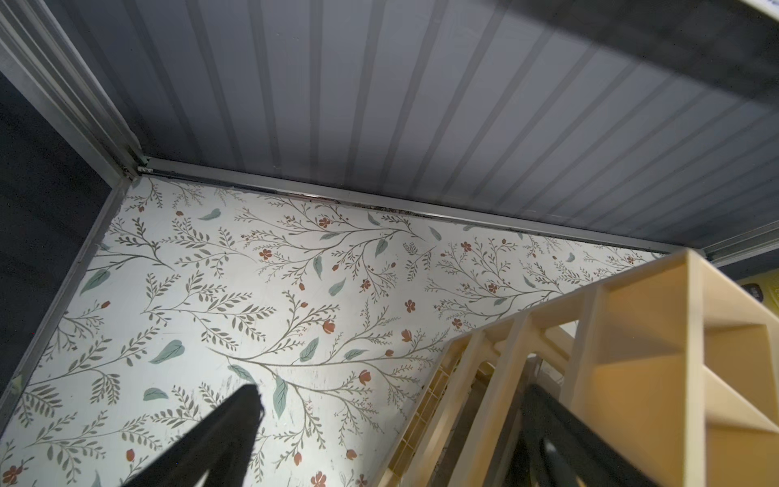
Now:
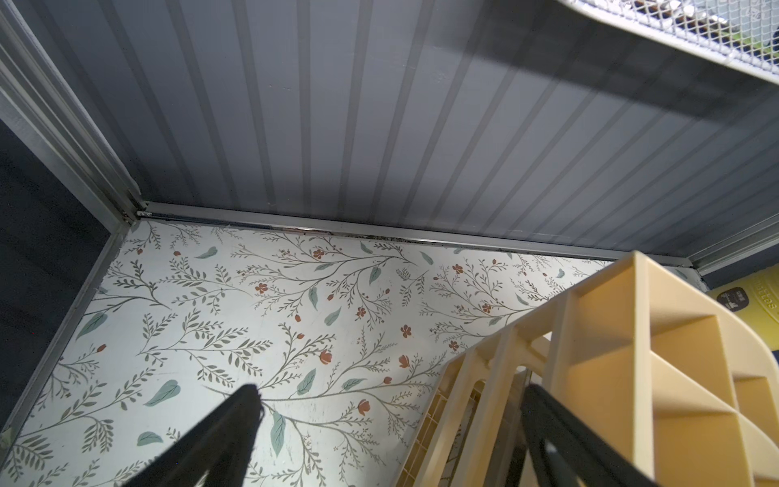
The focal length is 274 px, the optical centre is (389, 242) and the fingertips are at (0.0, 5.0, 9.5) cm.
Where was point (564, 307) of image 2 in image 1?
[593, 302]
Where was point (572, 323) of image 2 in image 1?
[601, 320]
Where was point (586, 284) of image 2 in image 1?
[619, 279]
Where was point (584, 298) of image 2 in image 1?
[615, 293]
